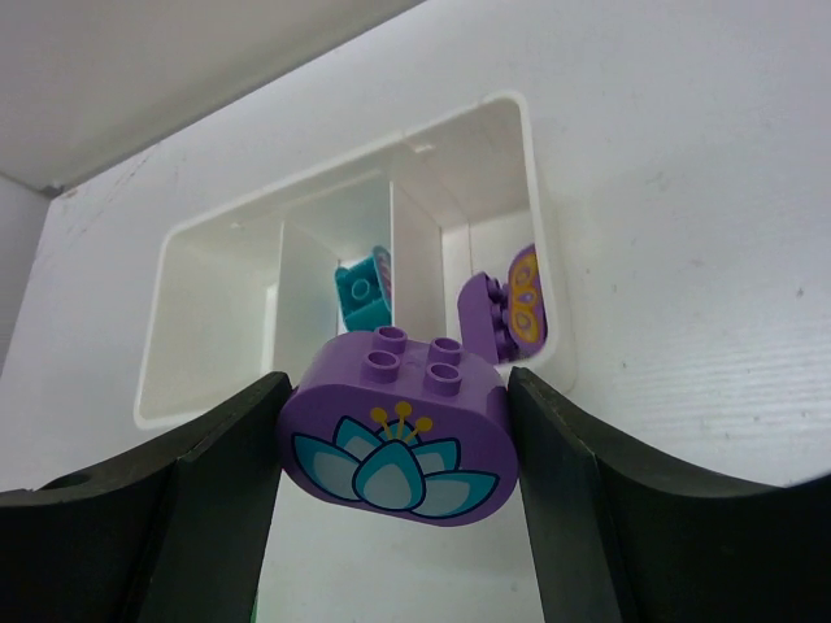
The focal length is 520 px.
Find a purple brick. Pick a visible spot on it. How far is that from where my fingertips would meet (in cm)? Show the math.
Where the fingertips would meet: pixel (400, 381), depth ≈ 14.9 cm
Purple brick: pixel (394, 428), depth ≈ 11.7 cm
Forward = object depth − fingertip depth = 11.7 − 14.9 = -3.2 cm
Right of the fingertips ≈ 0.0 cm
Down from the fingertips ≈ 0.7 cm
Distance = √(forward² + right² + down²) = √((-3.2)² + 0.0² + 0.7²) = 3.3 cm
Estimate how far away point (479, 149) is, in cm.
28.4
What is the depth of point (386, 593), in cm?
30.0
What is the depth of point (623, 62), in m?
0.331
